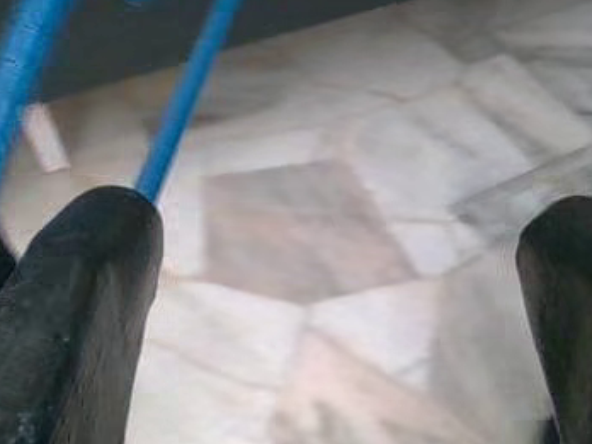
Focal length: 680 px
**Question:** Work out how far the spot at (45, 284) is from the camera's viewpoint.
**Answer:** 7.0 centimeters

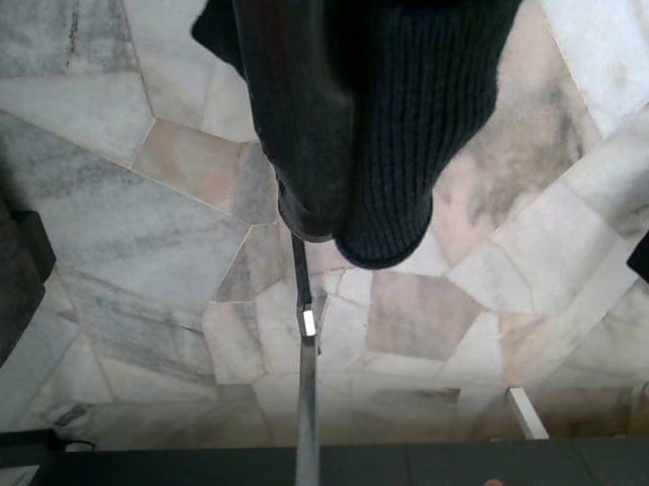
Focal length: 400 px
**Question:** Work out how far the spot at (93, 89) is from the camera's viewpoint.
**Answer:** 57.6 centimeters

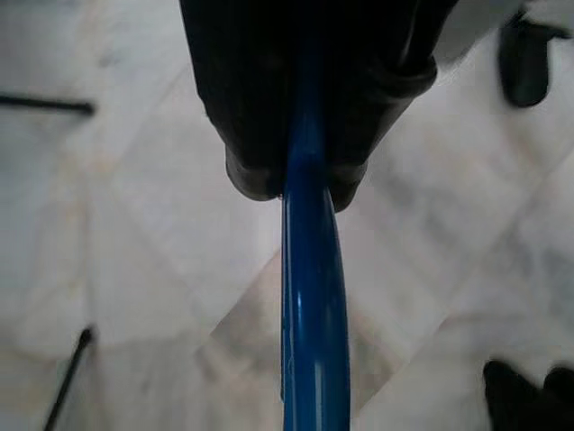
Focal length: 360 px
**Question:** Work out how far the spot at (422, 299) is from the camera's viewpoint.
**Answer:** 53.9 centimeters

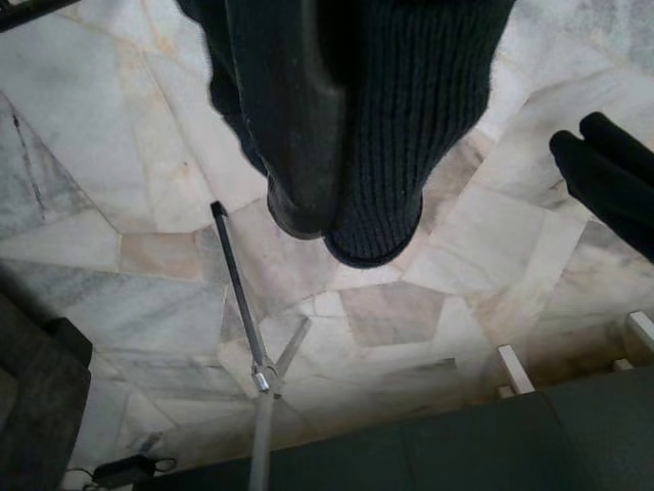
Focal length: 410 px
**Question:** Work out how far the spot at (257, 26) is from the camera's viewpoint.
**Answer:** 6.9 centimeters

